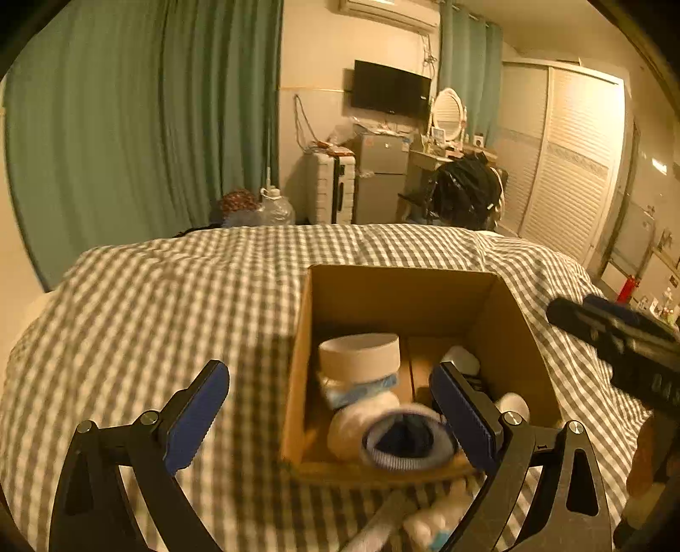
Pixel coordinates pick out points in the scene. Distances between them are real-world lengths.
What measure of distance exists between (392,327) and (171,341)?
0.259m

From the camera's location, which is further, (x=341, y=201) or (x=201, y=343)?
(x=341, y=201)

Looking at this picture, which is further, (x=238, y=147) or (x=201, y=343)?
(x=238, y=147)

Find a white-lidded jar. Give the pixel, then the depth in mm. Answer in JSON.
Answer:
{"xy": [359, 361], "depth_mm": 220}

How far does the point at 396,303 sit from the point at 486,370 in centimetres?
14.0

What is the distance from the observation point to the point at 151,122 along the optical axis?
1.227 metres

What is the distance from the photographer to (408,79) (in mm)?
1594

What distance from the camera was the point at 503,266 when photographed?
37.0 cm

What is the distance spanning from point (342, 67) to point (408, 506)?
2.375 metres

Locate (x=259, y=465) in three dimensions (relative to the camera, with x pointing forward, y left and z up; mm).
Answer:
(193, 64, -160)

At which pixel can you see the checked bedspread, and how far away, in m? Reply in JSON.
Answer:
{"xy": [170, 297], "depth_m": 0.271}

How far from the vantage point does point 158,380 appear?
212 millimetres

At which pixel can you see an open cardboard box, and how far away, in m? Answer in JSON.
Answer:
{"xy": [518, 339], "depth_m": 0.207}

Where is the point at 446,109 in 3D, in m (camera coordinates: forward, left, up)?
(1.792, -1.072, 1.656)

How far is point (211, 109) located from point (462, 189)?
1.852m

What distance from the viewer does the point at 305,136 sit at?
1.807 metres

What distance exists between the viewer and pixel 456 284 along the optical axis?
260 mm

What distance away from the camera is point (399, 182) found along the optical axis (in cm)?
183.4

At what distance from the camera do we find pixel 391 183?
1821mm

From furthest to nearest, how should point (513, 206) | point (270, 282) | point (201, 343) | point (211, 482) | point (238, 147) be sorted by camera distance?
point (513, 206) → point (238, 147) → point (270, 282) → point (201, 343) → point (211, 482)
